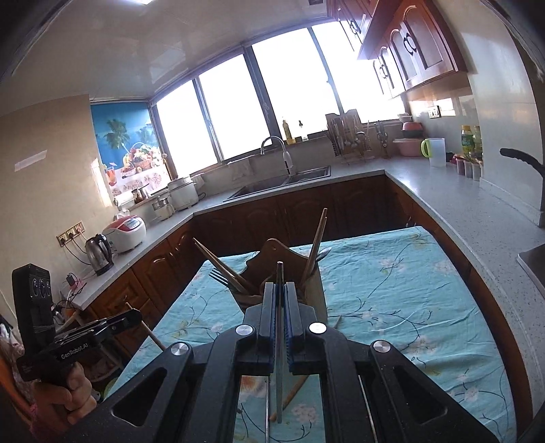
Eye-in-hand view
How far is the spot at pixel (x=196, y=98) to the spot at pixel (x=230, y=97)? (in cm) roughly 41.2 cm
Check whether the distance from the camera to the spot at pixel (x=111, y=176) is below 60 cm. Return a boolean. False
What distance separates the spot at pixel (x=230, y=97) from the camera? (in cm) I'd say 177.0 cm.
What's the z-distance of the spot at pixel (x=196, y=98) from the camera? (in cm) Looks like 181.8 cm.
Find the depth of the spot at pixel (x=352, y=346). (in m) I'd say 0.070 m.
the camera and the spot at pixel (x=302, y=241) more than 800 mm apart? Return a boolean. True
